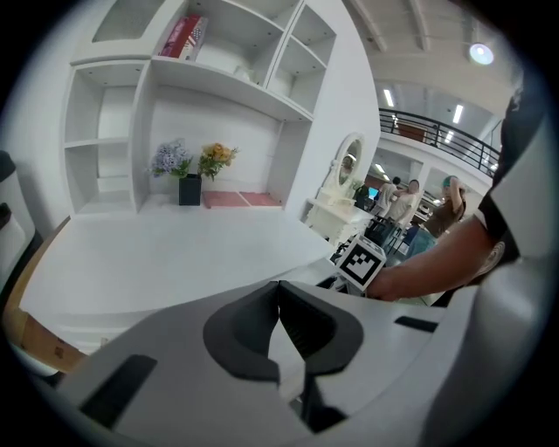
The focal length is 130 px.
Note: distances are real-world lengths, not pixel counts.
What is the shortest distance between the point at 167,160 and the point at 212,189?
404 mm

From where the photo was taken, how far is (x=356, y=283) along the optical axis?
0.18m

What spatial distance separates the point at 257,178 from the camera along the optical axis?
0.82 metres

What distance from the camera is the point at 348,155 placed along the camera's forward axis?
133.8cm

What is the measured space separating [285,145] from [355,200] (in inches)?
53.95

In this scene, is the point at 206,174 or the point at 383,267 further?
the point at 206,174

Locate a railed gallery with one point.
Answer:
(437, 140)

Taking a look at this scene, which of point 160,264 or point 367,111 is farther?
point 367,111

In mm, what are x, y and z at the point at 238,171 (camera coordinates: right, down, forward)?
(-226, -285, 729)

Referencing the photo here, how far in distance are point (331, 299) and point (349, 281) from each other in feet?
0.52

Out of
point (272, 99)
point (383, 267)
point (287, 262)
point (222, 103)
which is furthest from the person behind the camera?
point (222, 103)

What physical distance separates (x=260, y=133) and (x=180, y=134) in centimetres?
42.8

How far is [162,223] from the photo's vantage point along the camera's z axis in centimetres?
34.7

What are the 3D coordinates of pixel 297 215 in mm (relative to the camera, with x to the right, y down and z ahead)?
(196, -48, 1277)

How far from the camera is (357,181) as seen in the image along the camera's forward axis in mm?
1564

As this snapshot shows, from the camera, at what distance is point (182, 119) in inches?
16.92

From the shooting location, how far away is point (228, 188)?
0.74 m

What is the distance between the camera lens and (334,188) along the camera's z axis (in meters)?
1.34
